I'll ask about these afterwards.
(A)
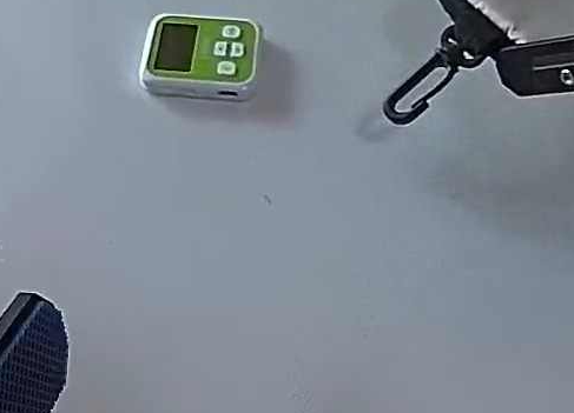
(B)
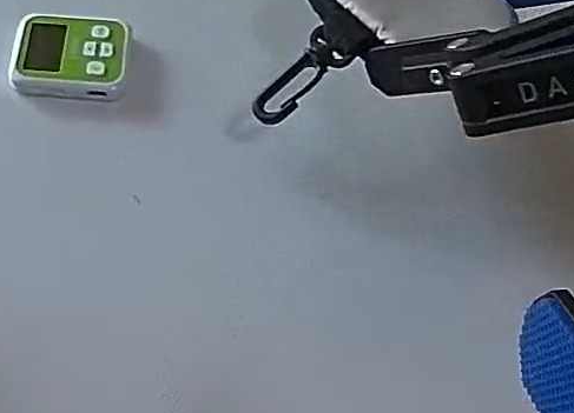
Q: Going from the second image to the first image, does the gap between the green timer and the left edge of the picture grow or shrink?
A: grow
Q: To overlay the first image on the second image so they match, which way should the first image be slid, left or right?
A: left
